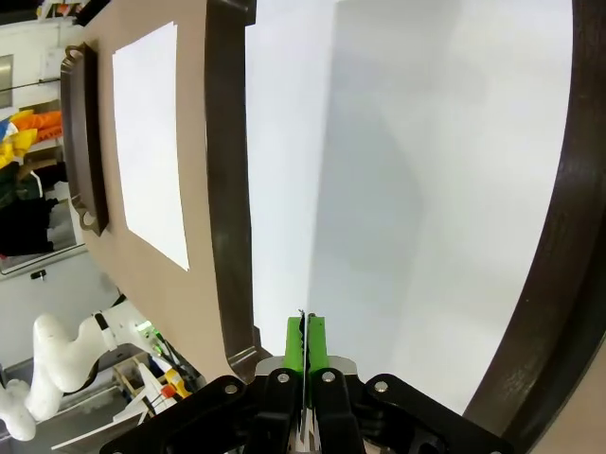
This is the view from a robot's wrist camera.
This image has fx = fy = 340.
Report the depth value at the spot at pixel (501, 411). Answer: Around 17 cm
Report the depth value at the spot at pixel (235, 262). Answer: Around 30 cm
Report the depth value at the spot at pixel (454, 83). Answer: Around 15 cm
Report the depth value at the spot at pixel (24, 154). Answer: Around 249 cm
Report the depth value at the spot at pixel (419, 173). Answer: Around 18 cm
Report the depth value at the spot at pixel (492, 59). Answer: Around 13 cm
